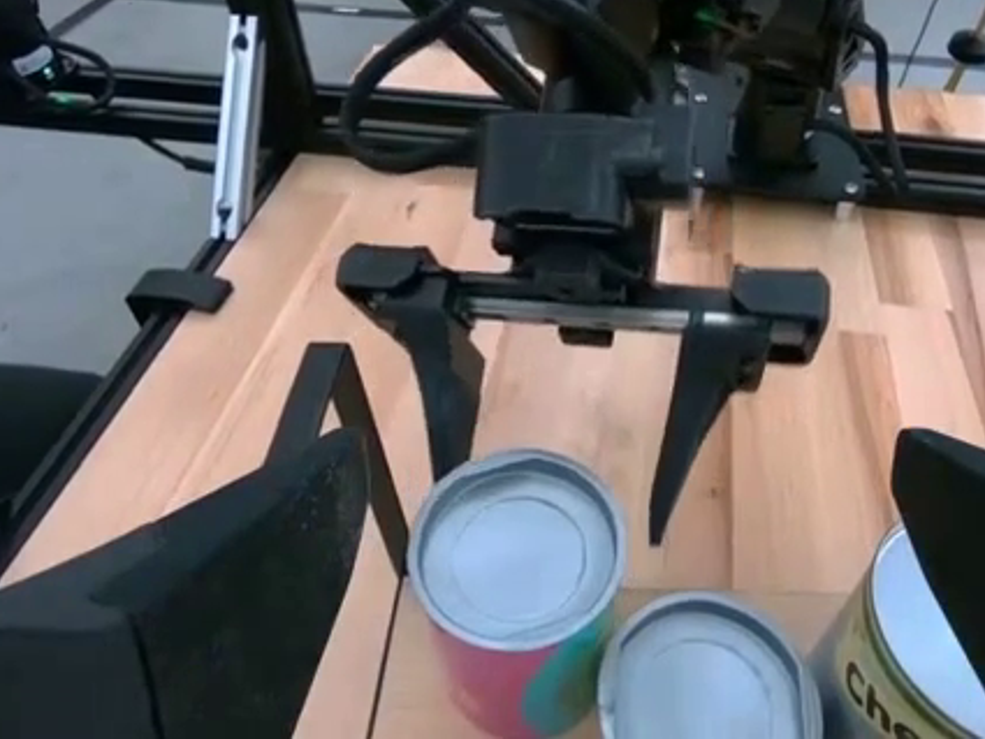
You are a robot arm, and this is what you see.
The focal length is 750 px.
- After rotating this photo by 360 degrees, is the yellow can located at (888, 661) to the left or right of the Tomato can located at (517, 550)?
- Right.
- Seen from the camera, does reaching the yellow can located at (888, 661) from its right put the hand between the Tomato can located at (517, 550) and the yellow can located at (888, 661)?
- No.
